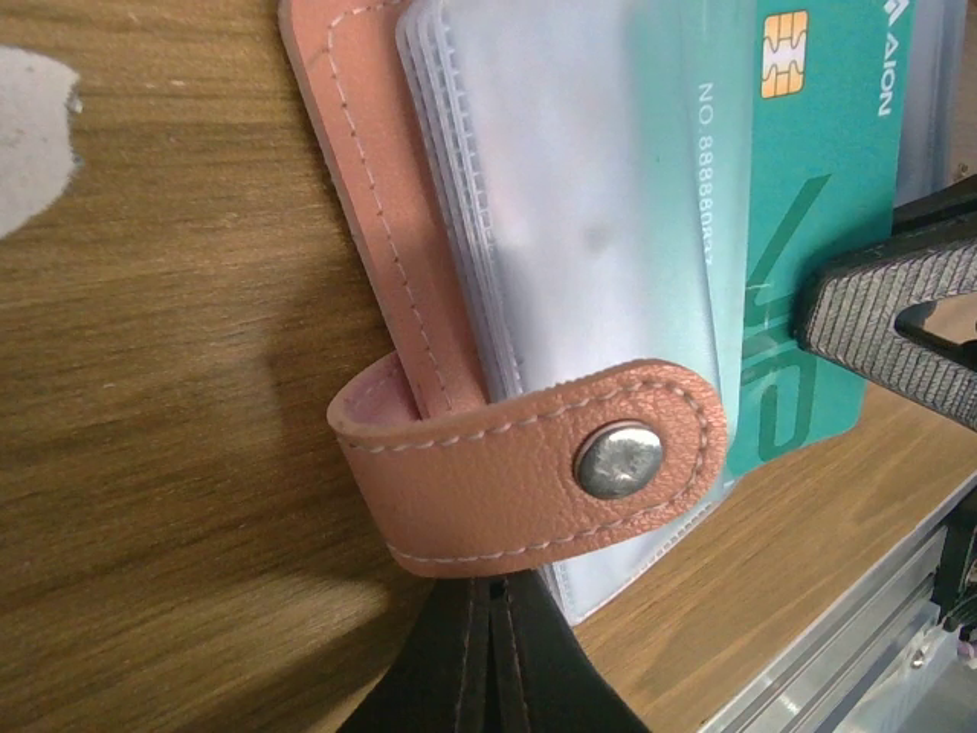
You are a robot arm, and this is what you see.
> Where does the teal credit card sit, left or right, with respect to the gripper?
right
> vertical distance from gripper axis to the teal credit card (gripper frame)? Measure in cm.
7.6cm up
